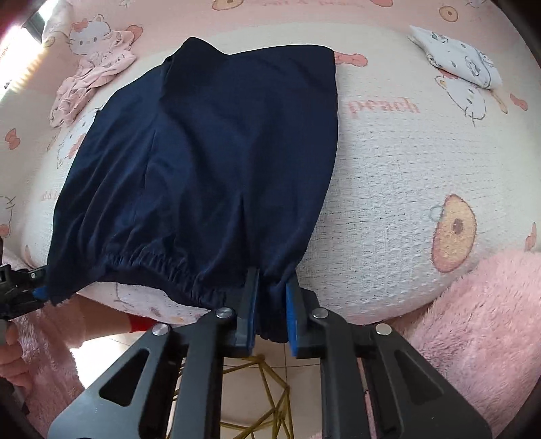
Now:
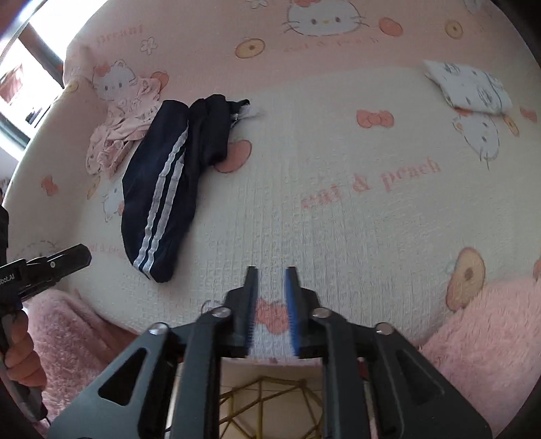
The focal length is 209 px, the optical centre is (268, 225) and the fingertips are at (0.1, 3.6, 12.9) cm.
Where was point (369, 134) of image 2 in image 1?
[337, 69]
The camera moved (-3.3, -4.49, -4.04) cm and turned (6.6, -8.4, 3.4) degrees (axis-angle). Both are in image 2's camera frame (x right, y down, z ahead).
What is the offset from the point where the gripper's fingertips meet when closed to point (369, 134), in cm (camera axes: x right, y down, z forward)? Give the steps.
Match in image 1: (337, 69)
Lens distortion: too large to triangulate
Depth ≈ 22.2 cm
Right of the camera ≈ 12.6 cm
Down from the camera ≈ -11.5 cm
Offset = (right, down, depth) - fingertips = (12.6, -11.5, 22.2) - (0.1, 3.6, 12.9) = (12.5, -15.1, 9.3) cm
If I closed now, would that point be between the fingertips? no
